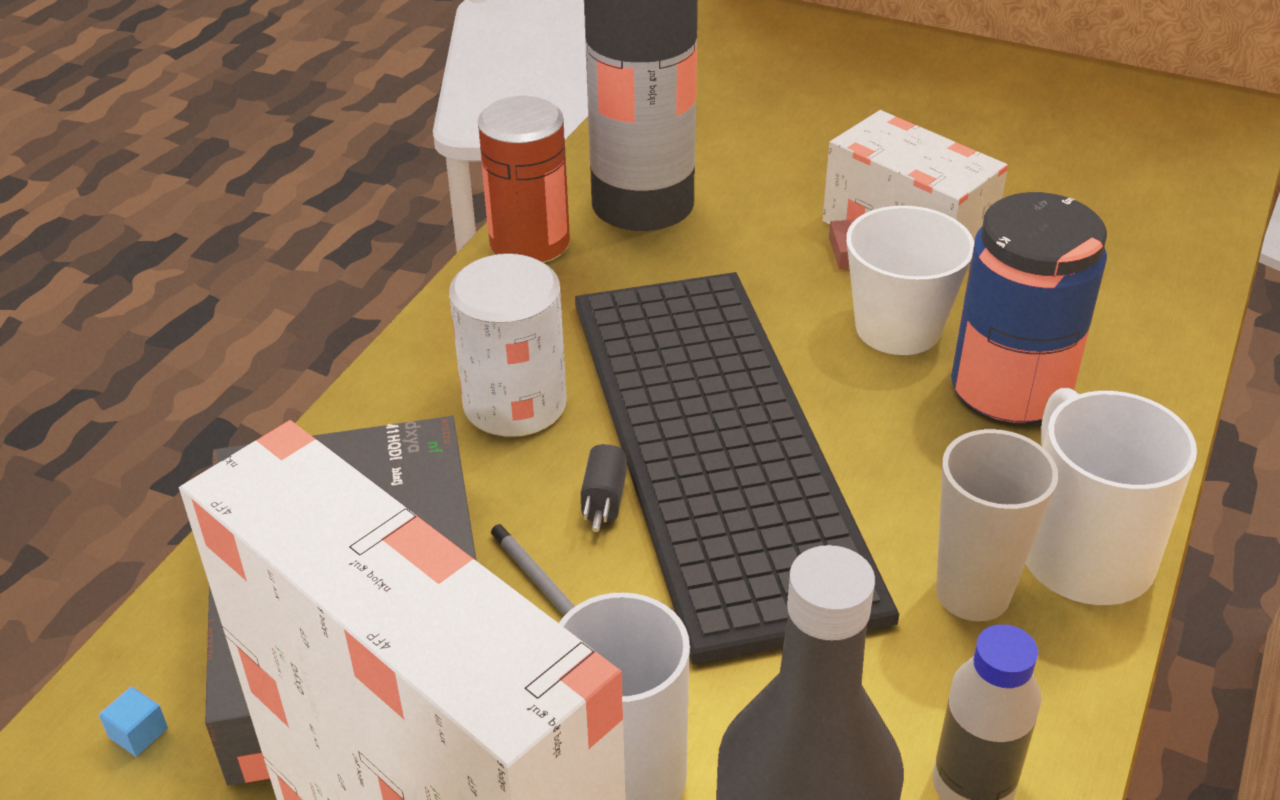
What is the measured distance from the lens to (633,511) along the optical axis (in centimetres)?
95.6

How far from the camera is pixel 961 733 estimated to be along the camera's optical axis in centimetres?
74.5

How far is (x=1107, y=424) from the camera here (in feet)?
2.957

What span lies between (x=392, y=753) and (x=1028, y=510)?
1.367ft

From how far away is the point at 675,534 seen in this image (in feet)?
3.007

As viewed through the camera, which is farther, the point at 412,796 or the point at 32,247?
the point at 32,247

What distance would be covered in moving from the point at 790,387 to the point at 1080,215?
0.750ft

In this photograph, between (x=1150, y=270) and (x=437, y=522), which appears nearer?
(x=437, y=522)

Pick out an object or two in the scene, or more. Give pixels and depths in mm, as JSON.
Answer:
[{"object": "plug", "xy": [603, 484], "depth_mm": 926}, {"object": "jar", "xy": [1028, 304], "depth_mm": 942}]

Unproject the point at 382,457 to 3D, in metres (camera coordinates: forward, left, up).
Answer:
(0.911, 0.163, -0.036)

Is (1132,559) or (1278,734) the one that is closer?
(1132,559)

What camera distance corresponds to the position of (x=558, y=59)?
6.438 feet

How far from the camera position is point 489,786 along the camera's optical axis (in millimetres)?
483

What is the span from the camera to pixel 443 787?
517 mm

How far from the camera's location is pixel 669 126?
113.9 centimetres

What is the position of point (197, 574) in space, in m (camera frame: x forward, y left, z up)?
(0.918, 0.282, -0.111)

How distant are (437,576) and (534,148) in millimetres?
620

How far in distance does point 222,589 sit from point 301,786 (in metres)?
0.122
